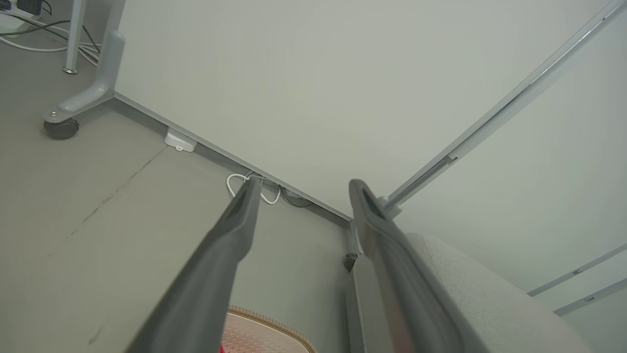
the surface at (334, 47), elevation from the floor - 52.0 cm.
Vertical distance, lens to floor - 56.3 cm.
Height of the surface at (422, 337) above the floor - 53.1 cm.
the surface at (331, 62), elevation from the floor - 48.9 cm.
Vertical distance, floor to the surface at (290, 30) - 48.8 cm.
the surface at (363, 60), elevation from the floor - 54.2 cm.
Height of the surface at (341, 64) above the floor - 49.9 cm.
